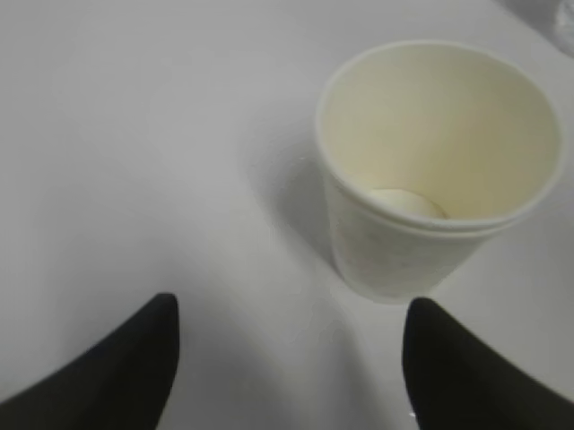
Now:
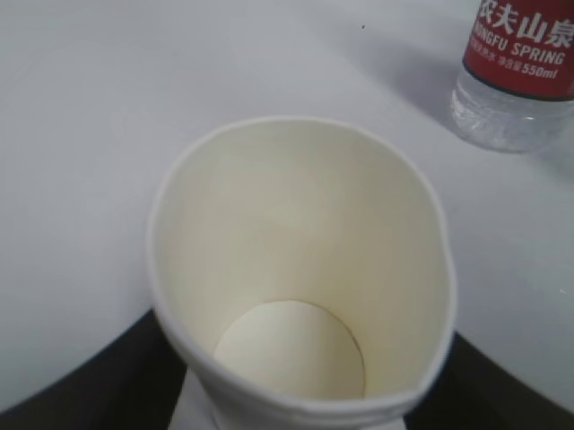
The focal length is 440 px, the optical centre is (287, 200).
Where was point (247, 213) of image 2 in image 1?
[369, 115]
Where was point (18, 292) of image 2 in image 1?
[183, 173]
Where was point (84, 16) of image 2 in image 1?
out of view
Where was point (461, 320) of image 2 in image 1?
[536, 211]
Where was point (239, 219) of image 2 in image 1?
[363, 119]
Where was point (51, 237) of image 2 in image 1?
[200, 134]
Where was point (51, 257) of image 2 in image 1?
[202, 149]
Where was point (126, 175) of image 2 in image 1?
[250, 83]
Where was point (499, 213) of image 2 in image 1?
out of view
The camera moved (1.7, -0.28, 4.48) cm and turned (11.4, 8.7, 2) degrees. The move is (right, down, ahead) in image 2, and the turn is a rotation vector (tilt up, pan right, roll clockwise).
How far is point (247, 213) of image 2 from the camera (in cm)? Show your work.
Match in image 1: (369, 115)
Lens distortion: small
With the camera's turn undone = (369, 115) rotated by (-11.4, -8.7, -2) degrees = (299, 203)
Shift in x = 299 - 247 = 52 px
Pixels from centre = 299 - 287 = 12 px
Depth = (focal length * move right - pixels from centre * move ahead) / shift = (440 * 1.7 - 12 * 4.48) / 52 = (748 - 53.76) / 52 = 694.24 / 52 = 13.4 cm
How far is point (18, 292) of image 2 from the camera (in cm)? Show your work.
Match in image 1: (183, 173)
Lens distortion: small
With the camera's turn undone = (183, 173) rotated by (-11.4, -8.7, -2) degrees = (108, 267)
Shift in x = 108 - 18 = 90 px
Pixels from centre = 108 - 287 = -179 px
Depth = (focal length * move right - pixels from centre * move ahead) / shift = (440 * 1.7 - (-179) * 4.48) / 90 = (748 - (-801.92)) / 90 = 1549.92 / 90 = 17.2 cm
